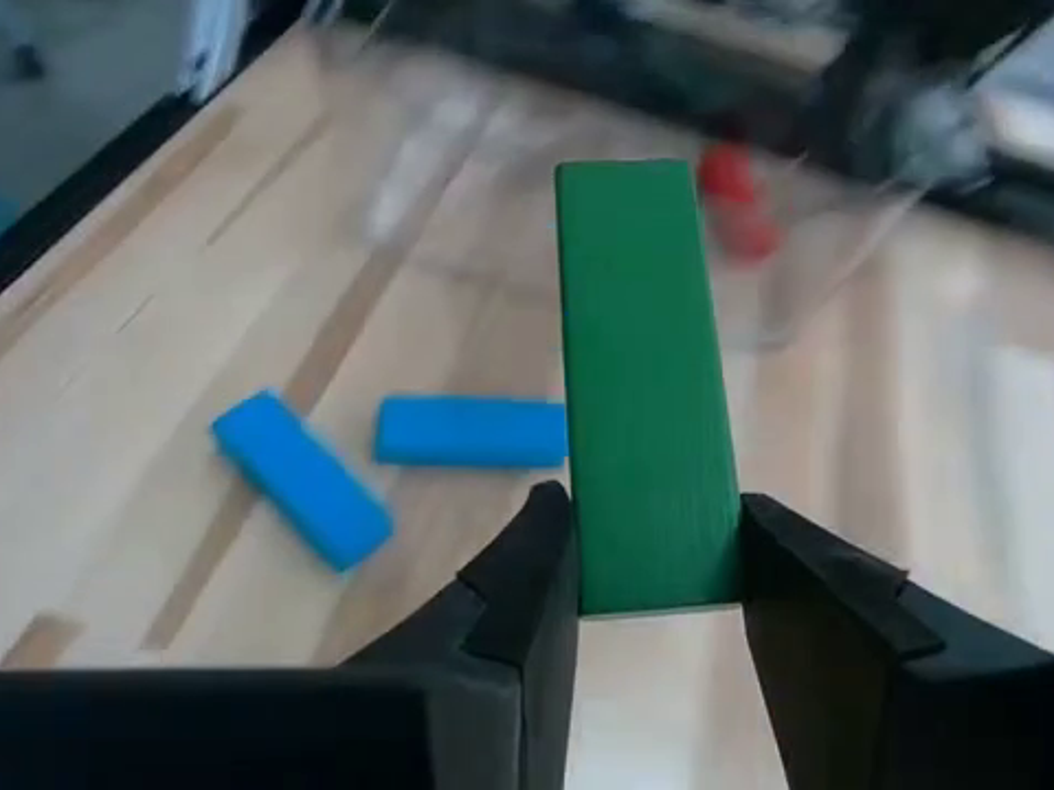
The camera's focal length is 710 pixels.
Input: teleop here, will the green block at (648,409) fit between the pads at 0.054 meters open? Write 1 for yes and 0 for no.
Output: 1
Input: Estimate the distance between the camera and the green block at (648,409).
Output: 0.103 meters.
